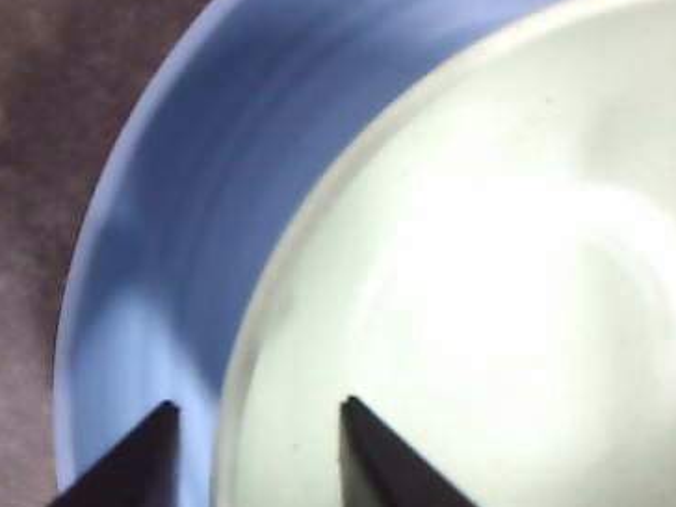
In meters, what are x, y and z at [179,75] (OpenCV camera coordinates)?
(-0.027, -0.030, 0.139)

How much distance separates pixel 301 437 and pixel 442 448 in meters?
0.037

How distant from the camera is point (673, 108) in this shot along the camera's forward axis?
14.8 cm

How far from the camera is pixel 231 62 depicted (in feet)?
0.474

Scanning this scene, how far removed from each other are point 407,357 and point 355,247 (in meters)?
0.027

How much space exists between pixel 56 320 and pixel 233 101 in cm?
5.6

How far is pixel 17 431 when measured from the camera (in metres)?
0.163

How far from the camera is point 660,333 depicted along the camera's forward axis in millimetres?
173

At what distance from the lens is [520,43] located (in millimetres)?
109

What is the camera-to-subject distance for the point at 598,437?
17.7 cm

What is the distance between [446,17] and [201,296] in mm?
71

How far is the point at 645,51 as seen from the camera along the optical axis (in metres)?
0.135

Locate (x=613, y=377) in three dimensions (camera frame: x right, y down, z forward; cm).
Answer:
(5.5, 2.5, 17.6)

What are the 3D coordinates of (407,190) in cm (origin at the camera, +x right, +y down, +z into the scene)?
(1.3, -1.2, 15.5)

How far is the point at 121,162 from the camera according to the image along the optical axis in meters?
0.138

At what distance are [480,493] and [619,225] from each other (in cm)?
5.9

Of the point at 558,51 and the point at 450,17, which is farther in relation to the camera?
the point at 450,17

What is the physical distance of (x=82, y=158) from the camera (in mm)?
157

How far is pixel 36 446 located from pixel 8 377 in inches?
0.59

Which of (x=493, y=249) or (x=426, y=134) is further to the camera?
(x=493, y=249)

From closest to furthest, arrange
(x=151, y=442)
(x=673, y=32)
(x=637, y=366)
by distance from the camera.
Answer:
(x=151, y=442), (x=673, y=32), (x=637, y=366)

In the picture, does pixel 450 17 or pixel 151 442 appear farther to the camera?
pixel 450 17

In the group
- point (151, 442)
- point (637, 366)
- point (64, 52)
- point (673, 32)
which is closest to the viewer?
point (151, 442)
